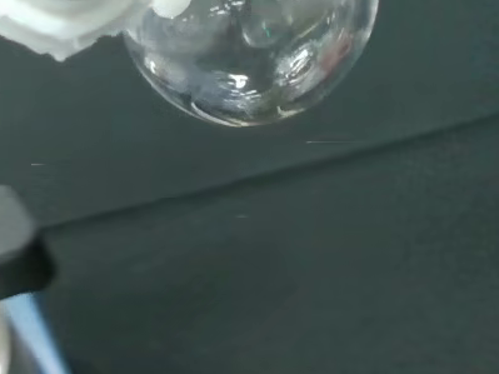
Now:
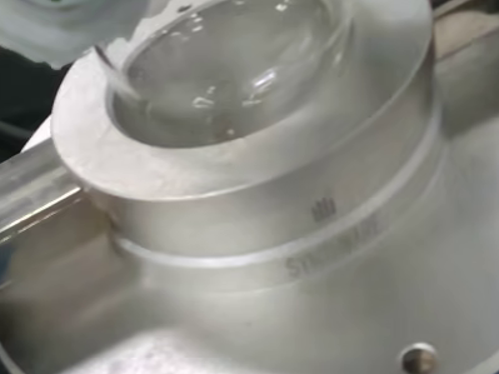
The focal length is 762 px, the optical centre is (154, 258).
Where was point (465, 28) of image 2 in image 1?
out of view
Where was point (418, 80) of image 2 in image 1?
out of view
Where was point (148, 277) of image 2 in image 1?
out of view
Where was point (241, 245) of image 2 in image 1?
out of view
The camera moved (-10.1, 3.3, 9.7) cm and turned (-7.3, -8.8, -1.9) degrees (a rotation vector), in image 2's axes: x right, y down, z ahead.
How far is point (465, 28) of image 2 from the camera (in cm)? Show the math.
Match in image 1: out of view, so can't triangulate
Estimated depth ≈ 15.2 cm
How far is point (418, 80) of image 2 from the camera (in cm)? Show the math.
Match in image 1: out of view, so can't triangulate
Estimated depth ≈ 13.4 cm
